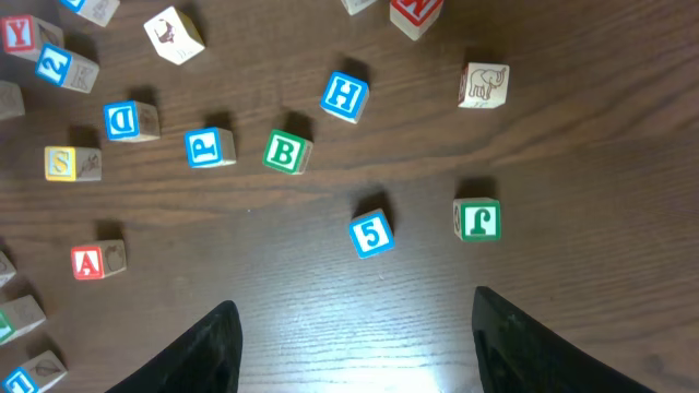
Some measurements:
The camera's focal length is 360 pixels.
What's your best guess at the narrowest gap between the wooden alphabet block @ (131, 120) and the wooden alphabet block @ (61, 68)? approx. 1.6 inches
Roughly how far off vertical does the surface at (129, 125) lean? approx. 89 deg
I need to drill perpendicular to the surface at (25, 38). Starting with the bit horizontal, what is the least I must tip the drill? approx. 88 deg
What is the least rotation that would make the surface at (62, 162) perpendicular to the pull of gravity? approx. 5 deg
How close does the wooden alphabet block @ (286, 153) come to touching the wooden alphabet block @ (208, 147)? approx. 1.3 inches
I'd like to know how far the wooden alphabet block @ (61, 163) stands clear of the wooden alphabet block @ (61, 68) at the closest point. approx. 2.0 inches
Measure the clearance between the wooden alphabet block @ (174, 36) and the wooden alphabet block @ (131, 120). approx. 1.6 inches
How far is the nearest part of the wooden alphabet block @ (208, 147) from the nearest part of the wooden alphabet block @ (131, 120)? approx. 1.5 inches
